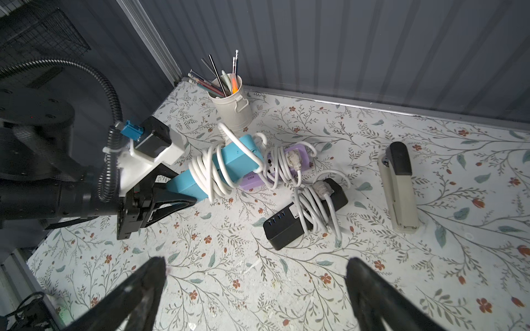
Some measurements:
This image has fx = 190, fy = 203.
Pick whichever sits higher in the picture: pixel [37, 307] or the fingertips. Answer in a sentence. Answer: The fingertips are higher in the picture.
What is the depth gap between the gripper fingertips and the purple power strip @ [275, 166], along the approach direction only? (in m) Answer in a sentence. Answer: The forward distance from the fingertips along the tool axis to the purple power strip @ [275, 166] is 0.272 meters.
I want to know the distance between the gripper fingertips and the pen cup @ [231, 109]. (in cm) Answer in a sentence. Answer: The pen cup @ [231, 109] sits 42.8 centimeters from the gripper's fingertips.
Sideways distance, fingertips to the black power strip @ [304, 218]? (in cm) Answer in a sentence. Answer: The lateral offset of the black power strip @ [304, 218] from the gripper fingertips is 7.8 centimeters to the right.
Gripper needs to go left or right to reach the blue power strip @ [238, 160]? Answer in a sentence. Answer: With respect to the fingers, the blue power strip @ [238, 160] is located on the left.
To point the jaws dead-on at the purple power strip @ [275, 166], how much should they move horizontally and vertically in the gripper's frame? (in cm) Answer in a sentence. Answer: The in-plane displacement from the gripper axis to the purple power strip @ [275, 166] amounts to 3.4 centimeters to the right and 8.6 centimeters down.
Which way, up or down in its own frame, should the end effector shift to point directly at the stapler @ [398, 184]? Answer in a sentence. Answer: To aim directly at the stapler @ [398, 184], the end effector must shift, in its own frame, down.
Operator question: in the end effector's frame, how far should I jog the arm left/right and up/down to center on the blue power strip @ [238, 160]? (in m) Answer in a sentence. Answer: To center the blue power strip @ [238, 160] on the tool axis, the gripper moves 0.030 meters to the left and 0.030 meters down.
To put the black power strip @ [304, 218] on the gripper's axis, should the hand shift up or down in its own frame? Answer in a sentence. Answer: In the end effector's frame, the vertical direction toward the black power strip @ [304, 218] is down.
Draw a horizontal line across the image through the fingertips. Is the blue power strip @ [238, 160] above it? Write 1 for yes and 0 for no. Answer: 1.
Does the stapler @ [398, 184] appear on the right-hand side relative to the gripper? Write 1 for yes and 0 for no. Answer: 1
